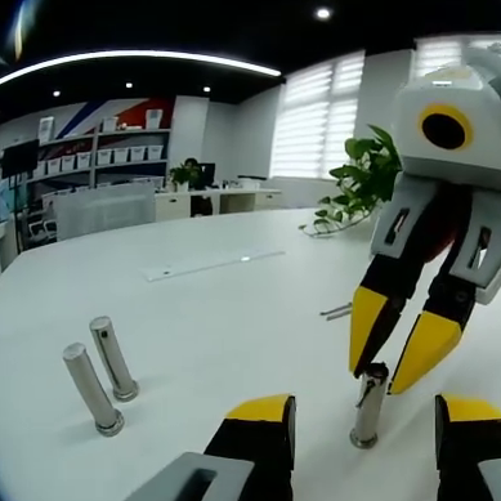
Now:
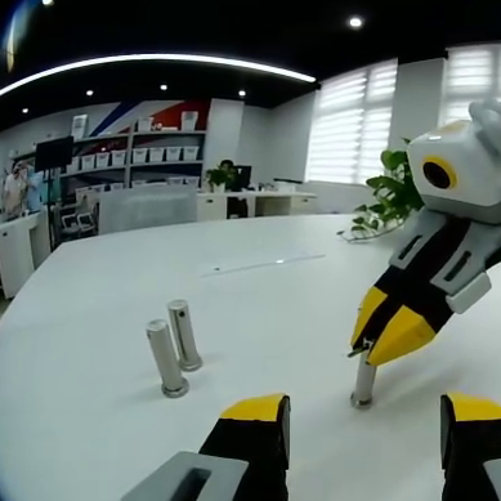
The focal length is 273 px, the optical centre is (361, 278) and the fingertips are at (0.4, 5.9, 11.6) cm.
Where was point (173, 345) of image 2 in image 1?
[97, 372]
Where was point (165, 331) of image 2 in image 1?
[83, 358]
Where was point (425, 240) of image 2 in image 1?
[415, 217]
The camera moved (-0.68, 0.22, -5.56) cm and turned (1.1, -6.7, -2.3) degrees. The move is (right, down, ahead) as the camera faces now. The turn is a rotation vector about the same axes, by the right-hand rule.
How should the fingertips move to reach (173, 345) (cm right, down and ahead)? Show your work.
Same point in image 1: (97, 372)
Lens distortion: too large to triangulate
Depth by eye ≈ 17.6 cm
Right of the camera ≈ -15.2 cm
Down from the camera ≈ 5.4 cm
From the fingertips = (right, down, depth) − fingertips = (-15.2, 5.4, 17.6) − (0.4, 5.9, 11.6) = (-15.6, -0.5, 6.0) cm
Between the fingers? no
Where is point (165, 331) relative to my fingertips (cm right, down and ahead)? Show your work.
Same point in image 1: (83, 358)
Lens distortion: too large to triangulate
Depth by eye ≈ 16.4 cm
Right of the camera ≈ -14.8 cm
Down from the camera ≈ 4.0 cm
From the fingertips = (right, down, depth) − fingertips = (-14.8, 4.0, 16.4) − (0.4, 5.9, 11.6) = (-15.2, -1.9, 4.8) cm
Between the fingers? no
